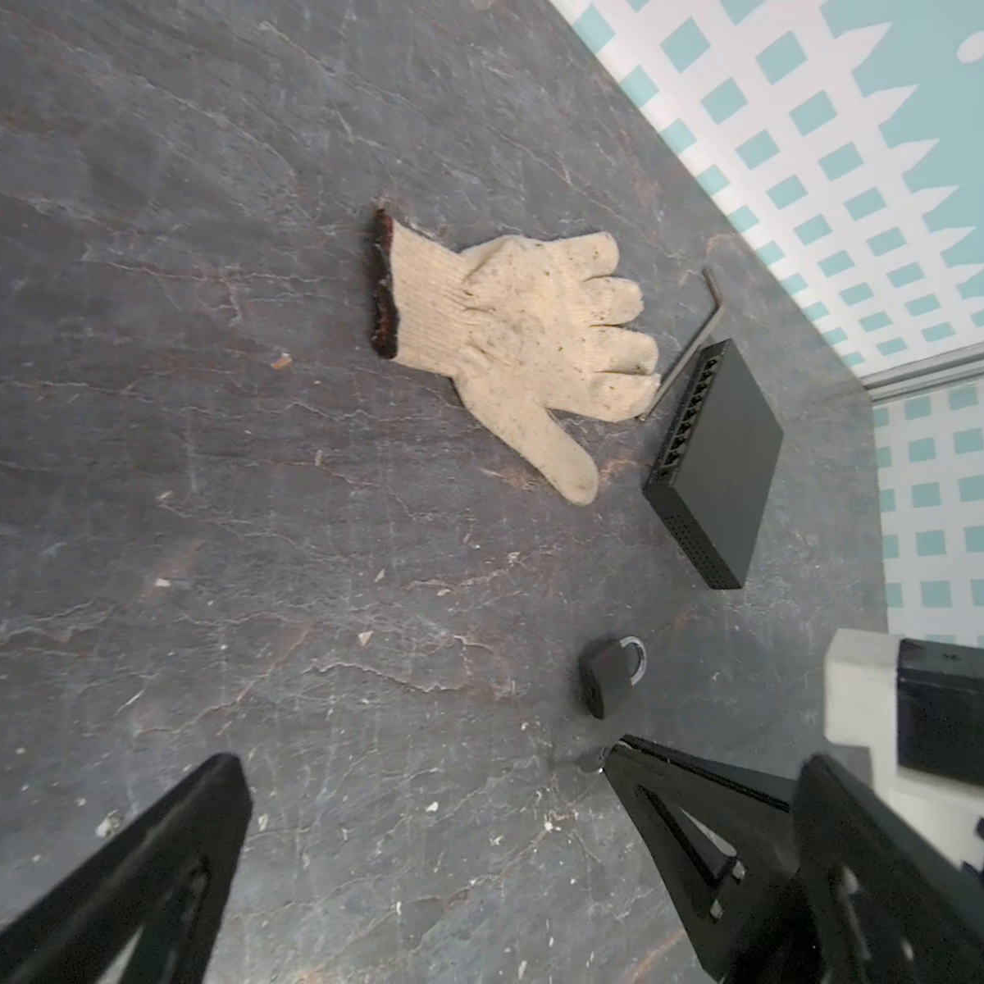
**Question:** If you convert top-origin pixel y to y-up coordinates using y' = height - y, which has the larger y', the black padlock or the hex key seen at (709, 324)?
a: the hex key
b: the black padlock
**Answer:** a

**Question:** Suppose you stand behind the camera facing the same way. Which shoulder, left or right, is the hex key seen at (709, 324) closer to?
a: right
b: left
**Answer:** a

